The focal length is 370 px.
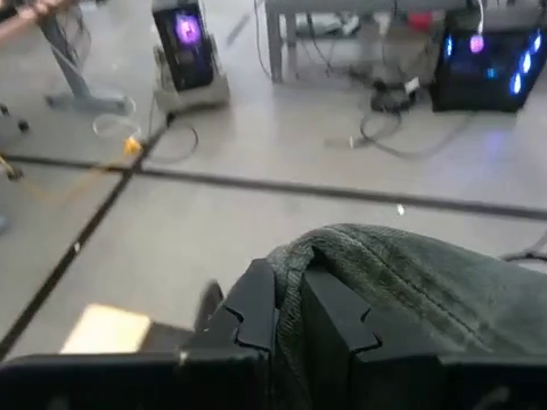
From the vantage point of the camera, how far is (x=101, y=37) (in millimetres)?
3491

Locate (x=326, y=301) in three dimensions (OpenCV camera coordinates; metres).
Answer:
(0.011, 0.020, 0.078)

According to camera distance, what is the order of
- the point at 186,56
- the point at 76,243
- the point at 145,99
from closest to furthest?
the point at 76,243
the point at 186,56
the point at 145,99

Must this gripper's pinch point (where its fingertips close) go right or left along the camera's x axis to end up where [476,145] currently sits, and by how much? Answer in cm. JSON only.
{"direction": "right", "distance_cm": 105.7}

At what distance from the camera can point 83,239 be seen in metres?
1.74

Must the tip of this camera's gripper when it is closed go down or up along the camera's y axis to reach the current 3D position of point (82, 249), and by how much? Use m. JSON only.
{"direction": "down", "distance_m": 0.195}

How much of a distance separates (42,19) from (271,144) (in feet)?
4.52

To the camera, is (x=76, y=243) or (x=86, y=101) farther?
(x=86, y=101)

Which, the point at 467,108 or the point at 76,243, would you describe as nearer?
the point at 76,243

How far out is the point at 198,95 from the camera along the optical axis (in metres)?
2.35

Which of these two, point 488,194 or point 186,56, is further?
point 186,56

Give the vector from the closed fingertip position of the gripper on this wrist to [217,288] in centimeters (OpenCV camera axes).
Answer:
(-8.0, 9.4, 38.9)

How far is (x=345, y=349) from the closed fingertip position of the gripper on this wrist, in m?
0.05

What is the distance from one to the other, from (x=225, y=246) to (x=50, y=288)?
794mm

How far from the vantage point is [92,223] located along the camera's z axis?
1.81 metres

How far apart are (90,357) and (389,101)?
244.0 centimetres

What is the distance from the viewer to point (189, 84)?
2.29 metres

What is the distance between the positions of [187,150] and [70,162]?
74.0 cm

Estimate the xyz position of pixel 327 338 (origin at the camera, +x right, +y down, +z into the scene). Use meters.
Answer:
(0.010, 0.025, 0.071)

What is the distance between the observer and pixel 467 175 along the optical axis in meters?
1.85

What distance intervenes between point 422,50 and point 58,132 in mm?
2443

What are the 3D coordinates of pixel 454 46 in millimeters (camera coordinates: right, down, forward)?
(939, -830, 1989)

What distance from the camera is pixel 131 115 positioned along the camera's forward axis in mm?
2473

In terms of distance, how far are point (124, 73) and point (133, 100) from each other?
19.17 inches

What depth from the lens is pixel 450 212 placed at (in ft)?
5.59

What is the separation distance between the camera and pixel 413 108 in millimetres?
2263

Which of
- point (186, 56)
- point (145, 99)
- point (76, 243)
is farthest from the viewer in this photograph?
point (145, 99)
